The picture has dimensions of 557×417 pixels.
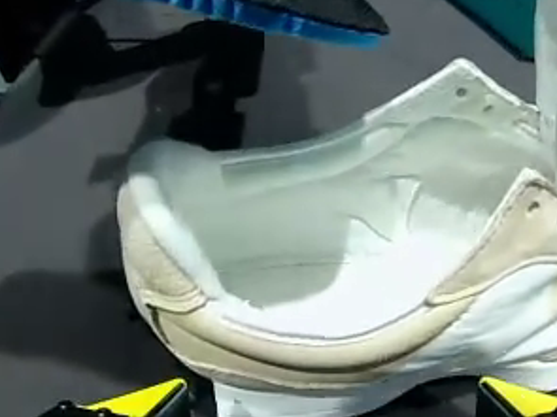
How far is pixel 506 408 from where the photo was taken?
7.9cm

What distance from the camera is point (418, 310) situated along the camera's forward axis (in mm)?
102

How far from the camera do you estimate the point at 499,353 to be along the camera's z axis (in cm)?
12.2

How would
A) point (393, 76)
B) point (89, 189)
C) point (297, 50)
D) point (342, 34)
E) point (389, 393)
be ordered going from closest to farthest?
point (342, 34) → point (389, 393) → point (89, 189) → point (393, 76) → point (297, 50)

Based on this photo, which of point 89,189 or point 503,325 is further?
point 89,189

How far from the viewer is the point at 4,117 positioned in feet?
1.252

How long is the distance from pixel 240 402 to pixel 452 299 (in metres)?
0.099

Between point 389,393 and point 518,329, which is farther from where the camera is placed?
point 389,393

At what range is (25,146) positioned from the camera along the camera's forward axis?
0.334 m

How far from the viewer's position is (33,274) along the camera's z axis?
0.233 meters

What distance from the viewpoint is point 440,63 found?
1.147 ft

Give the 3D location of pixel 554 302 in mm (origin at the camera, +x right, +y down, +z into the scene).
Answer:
(98, 33, 116)

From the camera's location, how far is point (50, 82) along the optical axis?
1.364ft

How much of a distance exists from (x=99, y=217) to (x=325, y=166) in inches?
7.06

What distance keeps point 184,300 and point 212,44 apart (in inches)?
14.39

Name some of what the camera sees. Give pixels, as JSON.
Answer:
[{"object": "white low-top shoe", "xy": [363, 251]}]

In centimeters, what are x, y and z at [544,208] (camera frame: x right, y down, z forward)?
(7.4, -0.1, 9.5)

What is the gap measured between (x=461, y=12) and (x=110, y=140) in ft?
1.454
